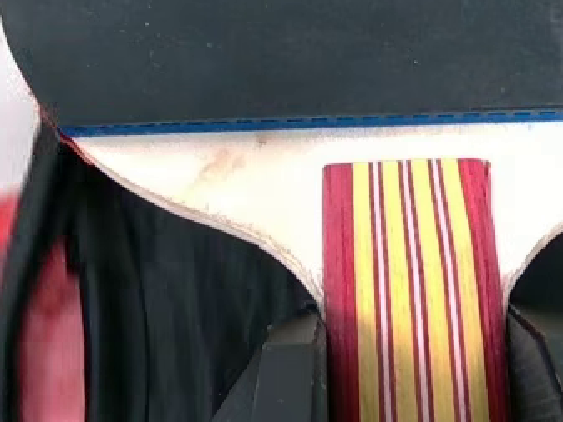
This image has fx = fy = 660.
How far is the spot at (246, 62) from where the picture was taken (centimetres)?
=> 11.9 centimetres
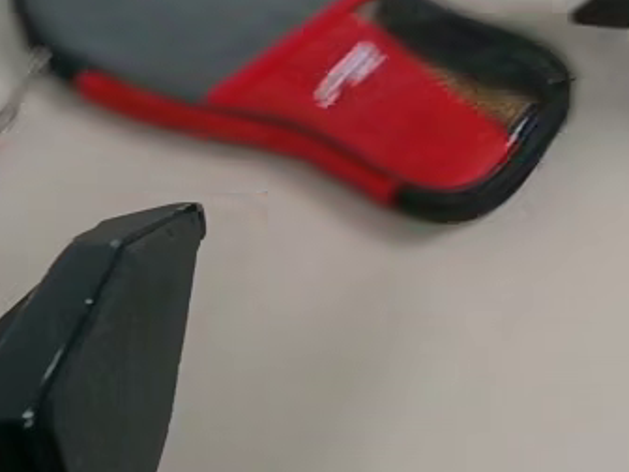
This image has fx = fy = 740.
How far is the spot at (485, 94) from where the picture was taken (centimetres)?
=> 31.2 centimetres
